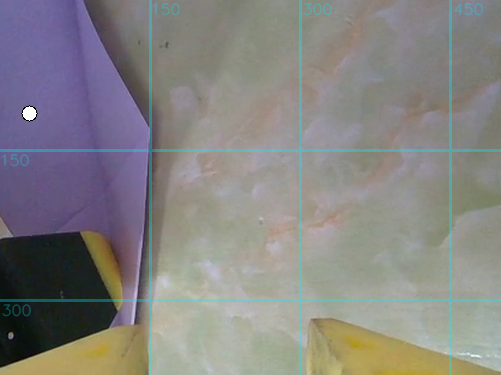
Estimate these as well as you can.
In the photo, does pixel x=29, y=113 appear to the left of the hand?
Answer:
Yes
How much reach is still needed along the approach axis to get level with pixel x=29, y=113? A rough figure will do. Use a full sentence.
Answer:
To be level with pixel x=29, y=113, the gripper must still advance 6in.
